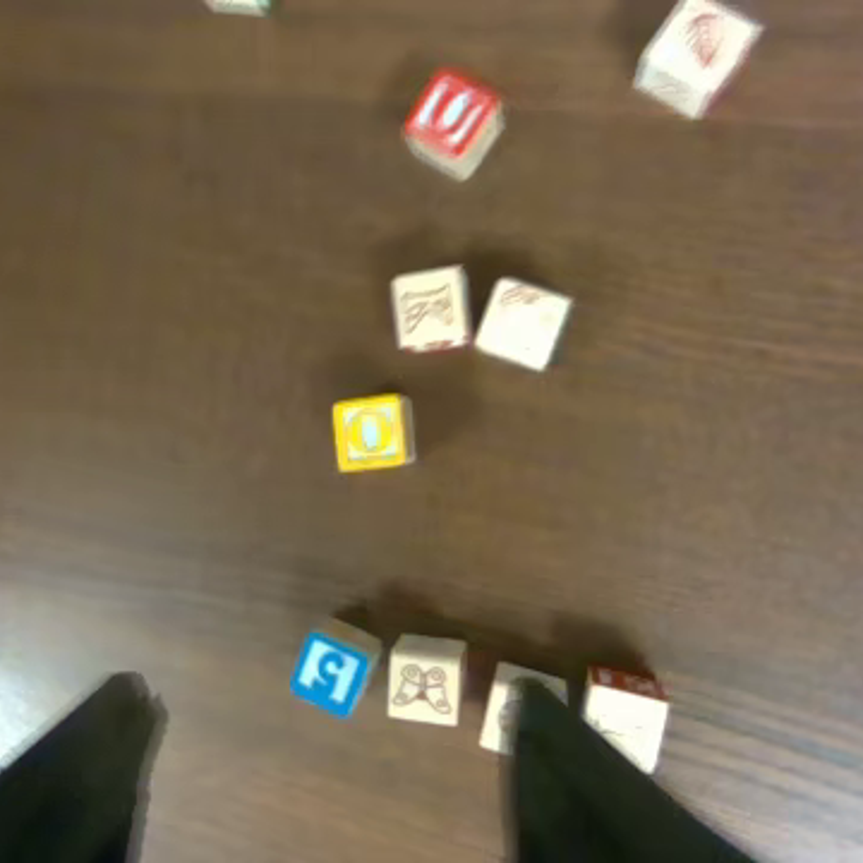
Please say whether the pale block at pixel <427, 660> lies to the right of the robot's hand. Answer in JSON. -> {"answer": true}
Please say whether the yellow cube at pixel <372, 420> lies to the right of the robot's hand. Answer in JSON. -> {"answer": true}
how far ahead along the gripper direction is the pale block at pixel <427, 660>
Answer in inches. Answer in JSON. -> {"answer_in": 7.4}
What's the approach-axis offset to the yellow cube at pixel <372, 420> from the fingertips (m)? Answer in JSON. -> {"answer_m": 0.241}
